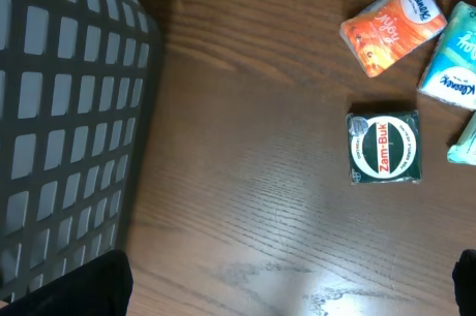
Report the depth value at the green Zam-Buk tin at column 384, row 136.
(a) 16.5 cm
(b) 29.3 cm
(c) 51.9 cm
b
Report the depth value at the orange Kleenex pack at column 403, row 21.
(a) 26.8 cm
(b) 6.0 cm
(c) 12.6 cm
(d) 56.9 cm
a
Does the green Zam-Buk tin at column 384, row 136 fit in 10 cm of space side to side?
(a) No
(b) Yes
b
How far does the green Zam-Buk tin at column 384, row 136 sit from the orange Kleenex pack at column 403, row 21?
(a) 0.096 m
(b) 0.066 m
a
